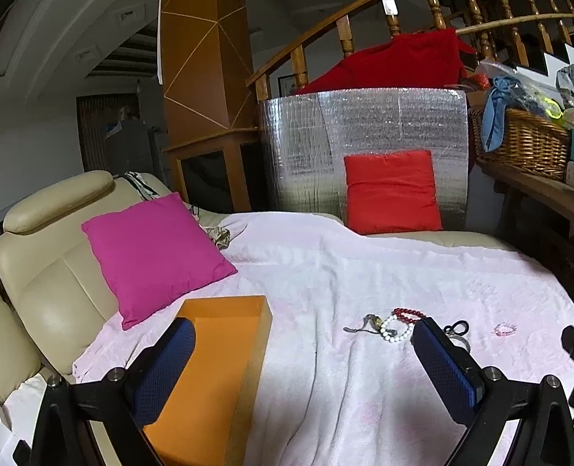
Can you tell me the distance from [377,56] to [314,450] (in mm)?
1370

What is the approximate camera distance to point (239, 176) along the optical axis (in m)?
1.155

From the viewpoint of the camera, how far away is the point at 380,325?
1.477ft

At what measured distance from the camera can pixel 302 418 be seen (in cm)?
30.3

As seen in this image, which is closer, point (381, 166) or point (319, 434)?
point (319, 434)

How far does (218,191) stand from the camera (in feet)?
4.005

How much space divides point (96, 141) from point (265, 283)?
4.642 meters

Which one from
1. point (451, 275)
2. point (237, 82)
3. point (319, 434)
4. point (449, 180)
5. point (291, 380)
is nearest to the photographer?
point (319, 434)

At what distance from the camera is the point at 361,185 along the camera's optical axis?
107.7 cm

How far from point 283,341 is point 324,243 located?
1.340ft

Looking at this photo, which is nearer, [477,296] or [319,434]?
[319,434]

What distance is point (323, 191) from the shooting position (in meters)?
1.276

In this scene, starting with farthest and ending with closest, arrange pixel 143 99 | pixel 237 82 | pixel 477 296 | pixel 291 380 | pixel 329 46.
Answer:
pixel 143 99
pixel 329 46
pixel 237 82
pixel 477 296
pixel 291 380

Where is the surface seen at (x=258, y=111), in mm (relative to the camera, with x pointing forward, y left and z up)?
(1210, 156, 635)

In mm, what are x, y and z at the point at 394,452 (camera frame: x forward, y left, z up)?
(220, -139, -291)

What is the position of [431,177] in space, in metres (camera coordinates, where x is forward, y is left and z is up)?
(0.988, -0.643, 0.257)

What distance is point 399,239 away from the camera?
2.635ft

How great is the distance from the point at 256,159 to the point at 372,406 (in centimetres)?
119.2

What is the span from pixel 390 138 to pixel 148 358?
1220 millimetres

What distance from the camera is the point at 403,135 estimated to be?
1030 millimetres

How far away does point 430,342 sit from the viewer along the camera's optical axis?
8.3cm

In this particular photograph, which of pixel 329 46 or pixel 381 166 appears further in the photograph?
pixel 329 46

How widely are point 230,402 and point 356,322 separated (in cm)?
28.8
